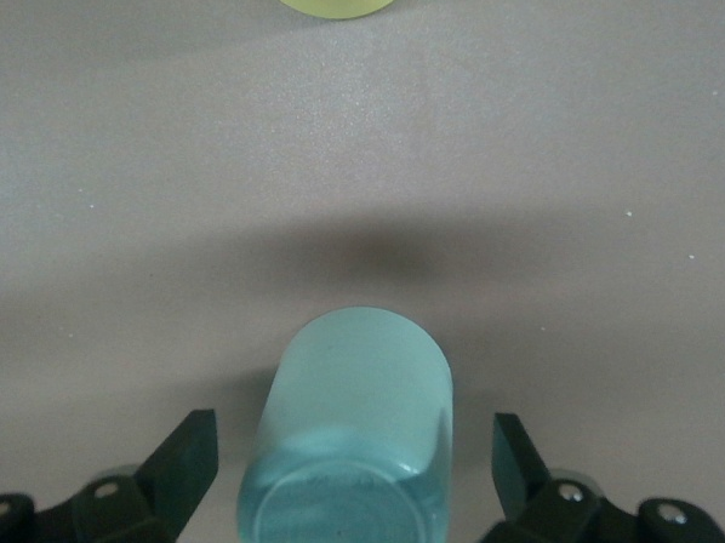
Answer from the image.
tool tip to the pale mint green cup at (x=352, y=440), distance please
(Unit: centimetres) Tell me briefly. 5.1 centimeters.
